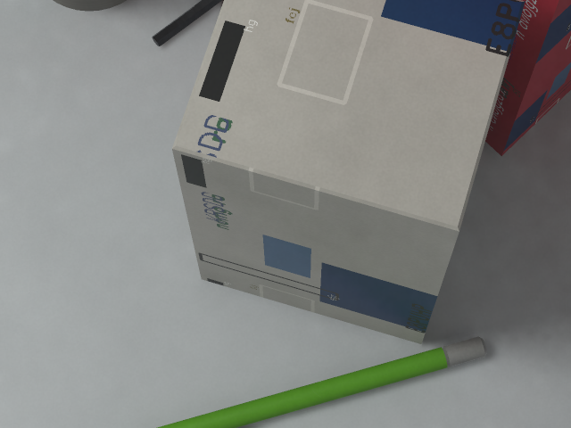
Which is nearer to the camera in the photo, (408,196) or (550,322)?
(408,196)

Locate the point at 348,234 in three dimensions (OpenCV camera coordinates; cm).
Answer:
(1.8, 0.6, 43.3)

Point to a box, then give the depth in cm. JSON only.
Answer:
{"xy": [341, 150], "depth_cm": 40.8}

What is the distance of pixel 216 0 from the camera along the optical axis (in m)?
0.562

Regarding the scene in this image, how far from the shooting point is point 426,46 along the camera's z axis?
0.416 meters

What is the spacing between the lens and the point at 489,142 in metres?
0.545

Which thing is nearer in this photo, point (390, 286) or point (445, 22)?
point (445, 22)

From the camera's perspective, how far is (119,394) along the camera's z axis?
1.713 feet

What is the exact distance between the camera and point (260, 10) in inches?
16.54

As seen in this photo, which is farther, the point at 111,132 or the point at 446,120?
the point at 111,132

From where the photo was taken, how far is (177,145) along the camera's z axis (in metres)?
0.408

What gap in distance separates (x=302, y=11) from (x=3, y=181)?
16.9 cm

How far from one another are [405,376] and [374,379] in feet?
0.035

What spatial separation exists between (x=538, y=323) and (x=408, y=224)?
0.136 meters

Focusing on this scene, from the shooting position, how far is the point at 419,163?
0.406 m

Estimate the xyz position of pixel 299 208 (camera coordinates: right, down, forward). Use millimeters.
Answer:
(4, -2, 424)

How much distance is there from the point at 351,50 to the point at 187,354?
152 mm

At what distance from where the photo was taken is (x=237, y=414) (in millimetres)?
512
